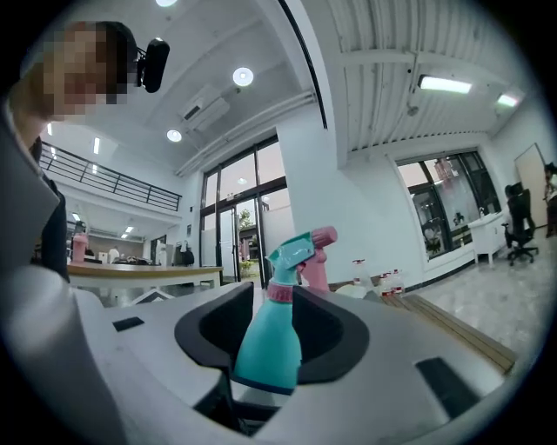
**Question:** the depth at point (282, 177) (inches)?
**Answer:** 121.4 in from the camera.

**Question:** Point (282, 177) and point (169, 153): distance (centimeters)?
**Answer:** Somewhere around 417.3 cm.

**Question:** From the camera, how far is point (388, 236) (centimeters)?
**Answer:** Somewhere near 184.0 cm.

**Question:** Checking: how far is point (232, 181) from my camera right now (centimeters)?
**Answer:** Close to 386.0 cm.

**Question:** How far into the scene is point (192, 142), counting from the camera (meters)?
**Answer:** Estimated at 3.519 m.

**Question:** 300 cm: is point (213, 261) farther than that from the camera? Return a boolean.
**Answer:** True

